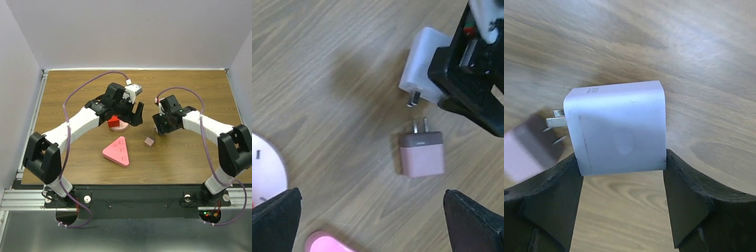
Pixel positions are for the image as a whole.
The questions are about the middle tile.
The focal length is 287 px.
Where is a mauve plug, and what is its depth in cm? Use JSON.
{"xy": [423, 158], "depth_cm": 29.0}
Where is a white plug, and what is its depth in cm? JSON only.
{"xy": [424, 57], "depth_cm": 26.2}
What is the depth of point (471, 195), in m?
0.338
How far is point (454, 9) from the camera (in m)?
0.319
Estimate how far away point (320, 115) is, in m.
0.286
